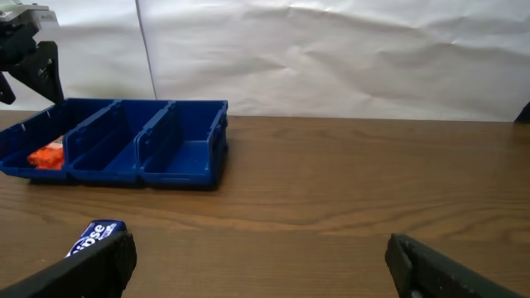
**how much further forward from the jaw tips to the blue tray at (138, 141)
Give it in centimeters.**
24.3 cm.

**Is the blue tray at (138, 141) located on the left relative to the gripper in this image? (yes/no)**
Yes.

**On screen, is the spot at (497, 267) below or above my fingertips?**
Below.

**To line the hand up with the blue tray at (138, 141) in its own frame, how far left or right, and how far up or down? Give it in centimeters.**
Left by 16.9 cm, then down by 8.4 cm.

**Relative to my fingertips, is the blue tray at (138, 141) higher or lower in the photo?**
Higher.

